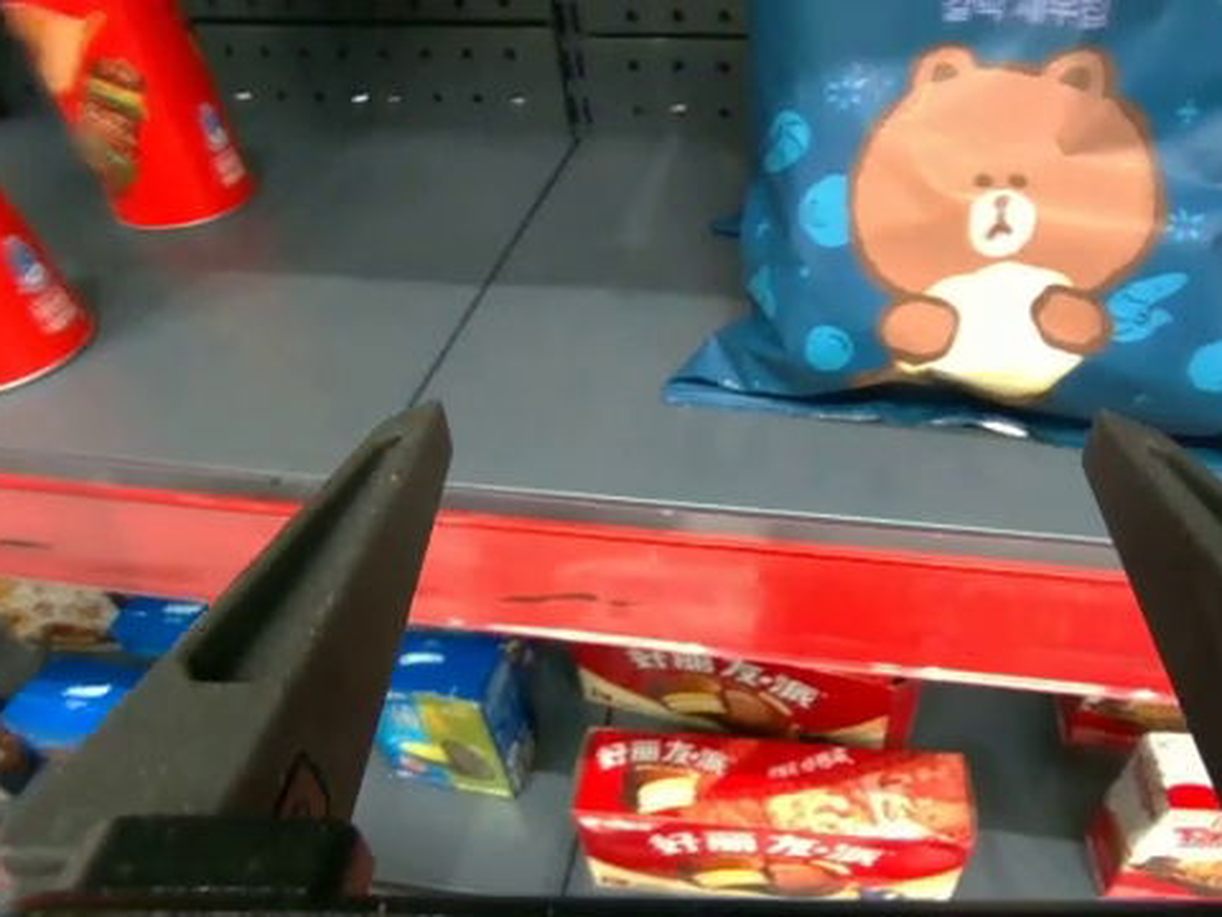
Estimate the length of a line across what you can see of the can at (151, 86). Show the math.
Real span: about 6.6 cm
Opposite edges: (71, 131), (200, 60)
Span in pixels = sqrt((200 - 71)^2 + (131 - 60)^2) = 147 px
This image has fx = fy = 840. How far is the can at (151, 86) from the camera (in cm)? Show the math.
Distance from the camera = focal length * real span / span in pixels = 840 * 6.6 / 147 = 37.7 cm
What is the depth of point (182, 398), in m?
0.310
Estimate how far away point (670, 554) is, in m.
0.256
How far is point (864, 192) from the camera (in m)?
0.242
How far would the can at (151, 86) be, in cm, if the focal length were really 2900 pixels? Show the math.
Distance from the camera = focal length * real span / span in pixels = 2900 * 6.6 / 147 = 130.2 cm
